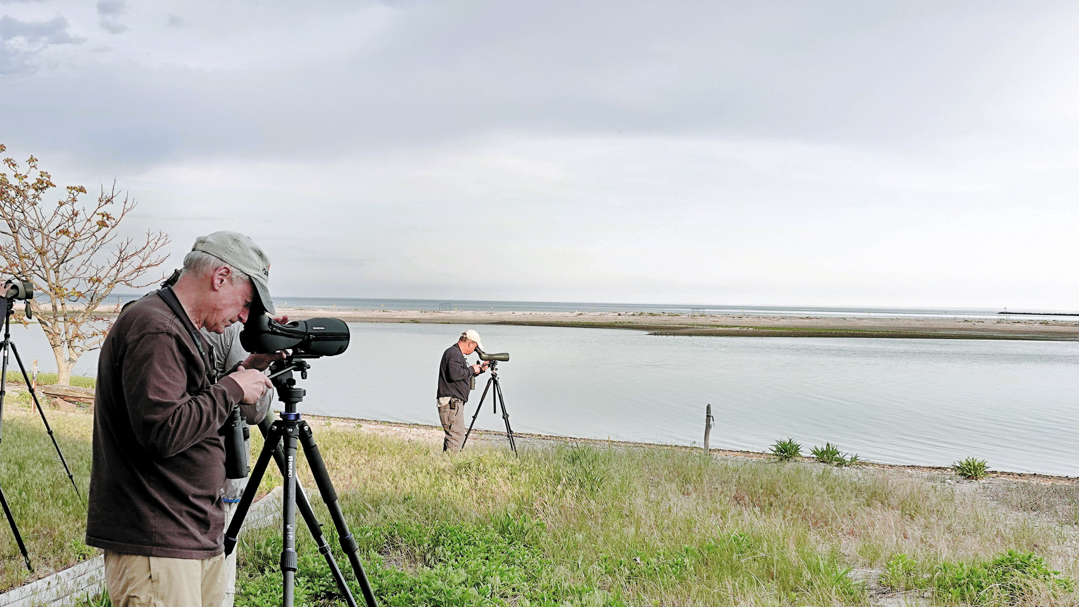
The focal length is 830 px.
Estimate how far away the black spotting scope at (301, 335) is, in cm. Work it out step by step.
Endpoints: (242, 331), (349, 339)
Real size: about 37.9 cm
Size in pixels = sqrt((349 - 242)^2 + (339 - 331)^2) = 107 px
Distance = focal length * real size / size in pixels = 830 * 37.9 / 107 = 294.0 cm
